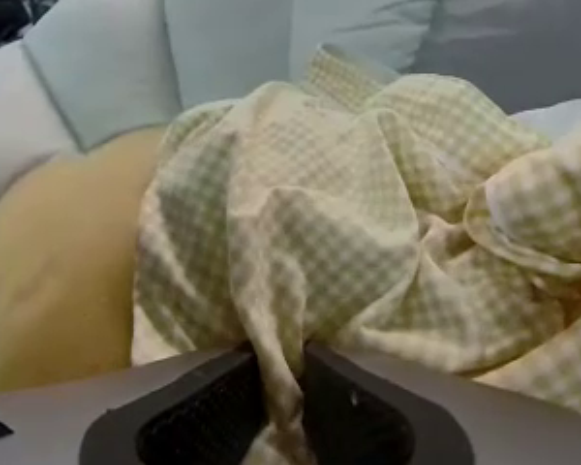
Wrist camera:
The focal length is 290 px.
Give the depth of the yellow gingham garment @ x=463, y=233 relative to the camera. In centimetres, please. 10.8 cm.
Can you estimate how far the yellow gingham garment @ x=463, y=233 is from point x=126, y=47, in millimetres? Looks like 417 mm.
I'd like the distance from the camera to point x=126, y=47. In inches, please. Maybe 11.9 in.
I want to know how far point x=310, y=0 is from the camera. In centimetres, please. Somewhere near 25.8 cm.
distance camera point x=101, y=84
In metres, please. Its depth is about 0.296 m.
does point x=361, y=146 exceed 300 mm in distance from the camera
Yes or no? No.
